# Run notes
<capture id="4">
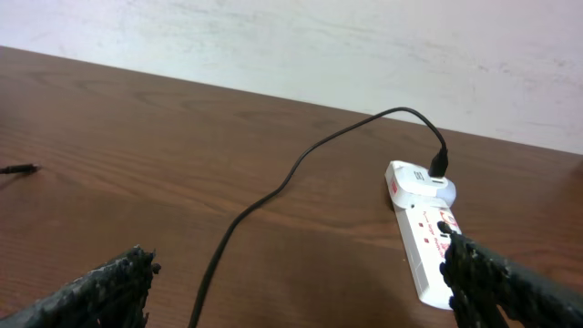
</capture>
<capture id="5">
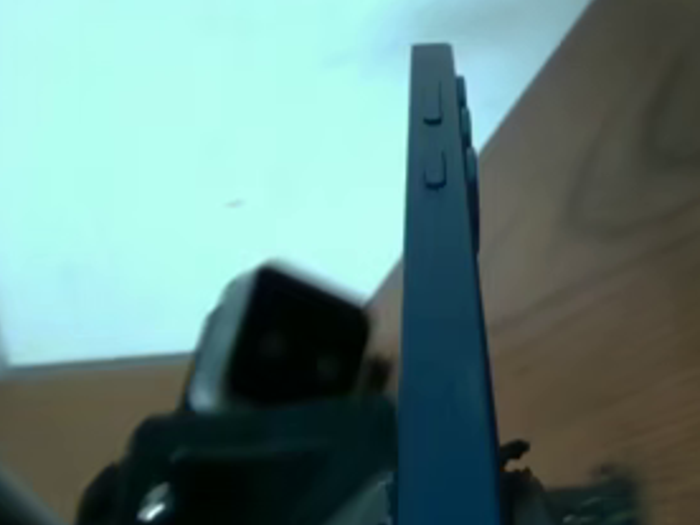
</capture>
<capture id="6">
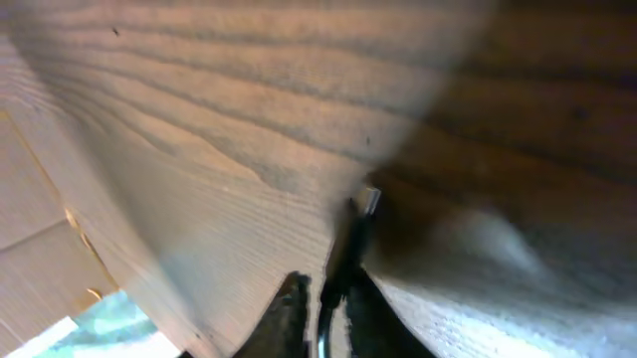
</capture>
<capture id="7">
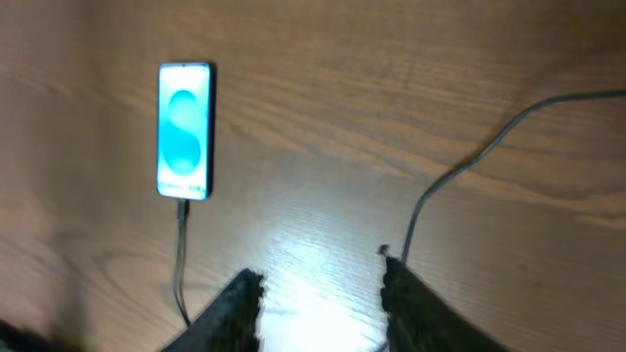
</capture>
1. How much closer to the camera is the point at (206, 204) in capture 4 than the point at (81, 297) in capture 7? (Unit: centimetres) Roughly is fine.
12 centimeters
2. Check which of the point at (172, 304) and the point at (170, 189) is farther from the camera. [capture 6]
the point at (172, 304)
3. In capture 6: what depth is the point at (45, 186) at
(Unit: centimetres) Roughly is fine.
61 centimeters
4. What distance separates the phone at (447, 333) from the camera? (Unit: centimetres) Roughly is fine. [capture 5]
10 centimeters
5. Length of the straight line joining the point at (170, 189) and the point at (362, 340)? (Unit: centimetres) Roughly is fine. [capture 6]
16 centimeters
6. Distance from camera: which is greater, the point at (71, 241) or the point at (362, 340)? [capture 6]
the point at (71, 241)
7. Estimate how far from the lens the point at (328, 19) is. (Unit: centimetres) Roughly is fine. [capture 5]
43 centimeters
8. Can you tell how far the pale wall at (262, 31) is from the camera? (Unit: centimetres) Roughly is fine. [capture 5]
44 centimeters
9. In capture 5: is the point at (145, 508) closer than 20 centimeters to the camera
yes
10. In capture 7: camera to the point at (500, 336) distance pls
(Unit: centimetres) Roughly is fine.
30 centimeters
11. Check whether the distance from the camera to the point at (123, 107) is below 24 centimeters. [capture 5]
no
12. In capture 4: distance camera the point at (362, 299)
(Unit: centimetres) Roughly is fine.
27 centimeters
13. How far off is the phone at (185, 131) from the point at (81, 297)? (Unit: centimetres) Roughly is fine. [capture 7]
30 centimeters
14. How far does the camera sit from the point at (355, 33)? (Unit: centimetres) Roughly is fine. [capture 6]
7 centimeters
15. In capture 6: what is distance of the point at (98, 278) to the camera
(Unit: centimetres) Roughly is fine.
72 centimeters
